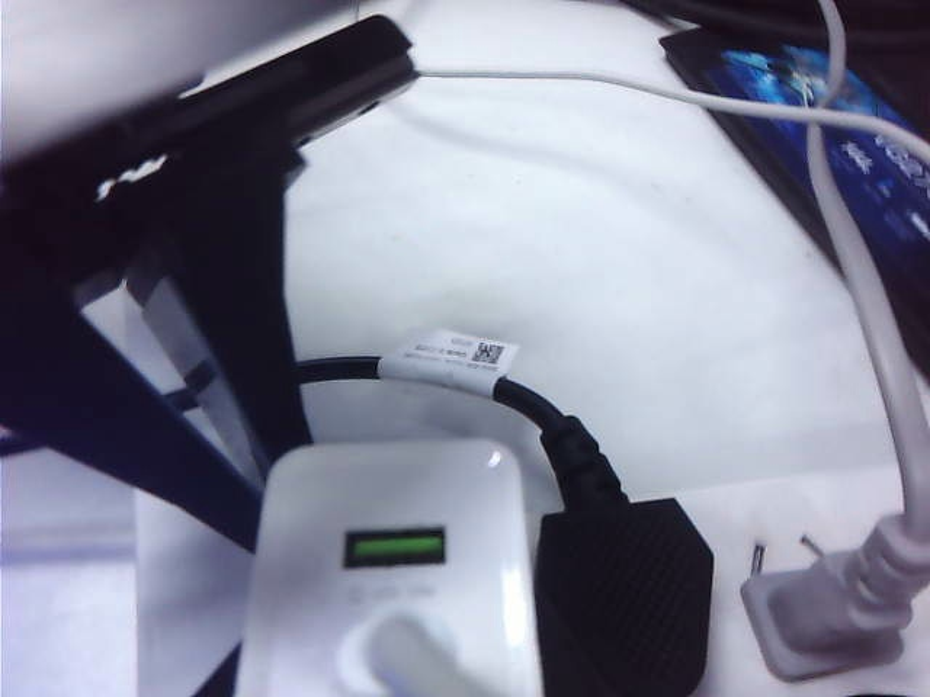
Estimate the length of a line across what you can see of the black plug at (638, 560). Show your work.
Real size ≈ 3.5 cm
Endpoints: (538, 555), (712, 564)
Size in pixels = √((712 - 538)² + (564 - 555)²) = 174 px
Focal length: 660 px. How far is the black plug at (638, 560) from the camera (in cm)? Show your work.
Depth = focal length · real size / size in pixels = 660 · 3.5 / 174 = 13.3 cm
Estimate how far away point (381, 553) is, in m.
0.093
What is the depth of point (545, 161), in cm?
26.3
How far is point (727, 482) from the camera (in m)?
0.188
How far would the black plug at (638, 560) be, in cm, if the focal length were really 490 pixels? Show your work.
Depth = focal length · real size / size in pixels = 490 · 3.5 / 174 = 9.9 cm
